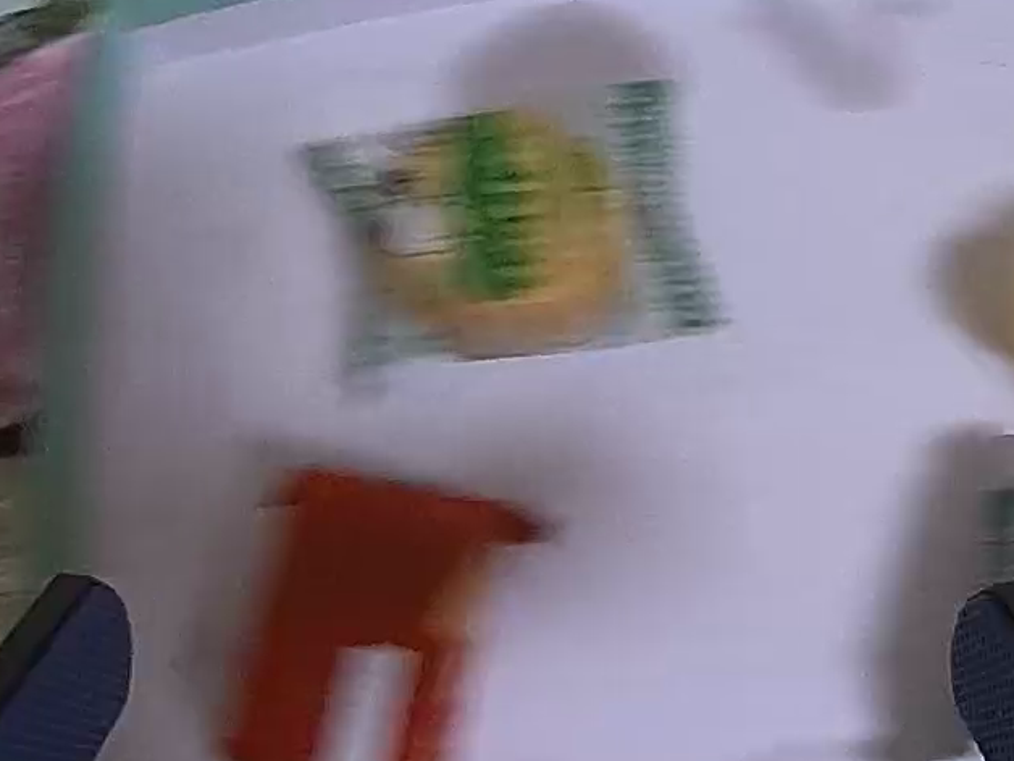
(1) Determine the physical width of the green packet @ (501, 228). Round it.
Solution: roughly 7 centimeters
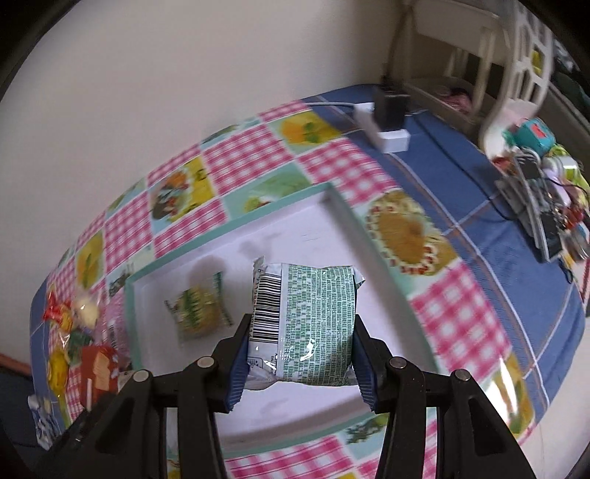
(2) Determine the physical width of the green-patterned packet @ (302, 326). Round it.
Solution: roughly 5 centimeters
